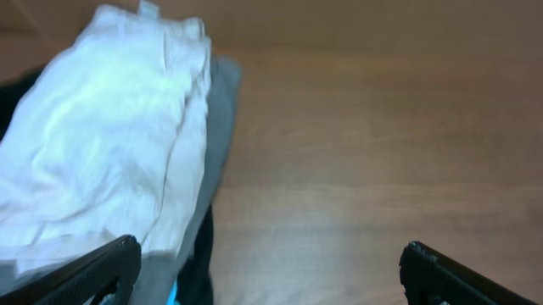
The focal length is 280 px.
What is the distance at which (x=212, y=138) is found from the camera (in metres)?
0.464

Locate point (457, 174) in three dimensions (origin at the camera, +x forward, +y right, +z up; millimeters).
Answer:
(516, 350, -41)

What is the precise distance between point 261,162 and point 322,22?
1.188 feet

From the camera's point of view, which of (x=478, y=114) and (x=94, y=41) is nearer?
(x=94, y=41)

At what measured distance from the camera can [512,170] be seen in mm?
535

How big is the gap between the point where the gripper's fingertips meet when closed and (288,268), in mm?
332

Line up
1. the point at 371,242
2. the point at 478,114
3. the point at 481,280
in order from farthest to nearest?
1. the point at 478,114
2. the point at 371,242
3. the point at 481,280

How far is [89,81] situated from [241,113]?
0.844ft

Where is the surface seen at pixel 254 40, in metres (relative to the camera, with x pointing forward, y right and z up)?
(0.649, -0.044, 0.267)

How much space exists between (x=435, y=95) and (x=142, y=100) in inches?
24.25

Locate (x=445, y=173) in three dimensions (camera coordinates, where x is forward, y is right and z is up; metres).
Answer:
(0.516, 0.327, -0.038)

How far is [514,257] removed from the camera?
440 mm

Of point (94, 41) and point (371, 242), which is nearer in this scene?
point (371, 242)

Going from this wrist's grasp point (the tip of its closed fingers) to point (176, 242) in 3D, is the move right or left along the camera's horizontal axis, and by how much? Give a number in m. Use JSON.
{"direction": "left", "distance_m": 0.121}

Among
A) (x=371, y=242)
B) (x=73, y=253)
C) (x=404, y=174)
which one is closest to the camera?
(x=73, y=253)

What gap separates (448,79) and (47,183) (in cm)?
81.4

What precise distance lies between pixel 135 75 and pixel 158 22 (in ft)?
0.634

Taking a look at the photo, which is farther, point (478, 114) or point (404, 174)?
point (478, 114)

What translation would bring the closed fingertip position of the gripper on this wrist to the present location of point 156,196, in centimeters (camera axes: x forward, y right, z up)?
(26.1, -14.9, -2.2)

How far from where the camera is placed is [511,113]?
0.624 metres

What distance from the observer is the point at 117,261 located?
8.1cm

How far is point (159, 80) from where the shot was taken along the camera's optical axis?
17.77 inches

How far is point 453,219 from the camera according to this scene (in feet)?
1.531

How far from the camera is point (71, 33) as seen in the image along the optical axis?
1.991 ft

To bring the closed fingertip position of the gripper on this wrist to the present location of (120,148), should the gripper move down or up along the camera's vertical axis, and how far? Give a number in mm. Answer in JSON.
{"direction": "up", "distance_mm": 40}

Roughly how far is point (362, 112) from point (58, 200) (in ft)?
1.754

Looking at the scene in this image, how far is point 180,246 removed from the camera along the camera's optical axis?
0.351m
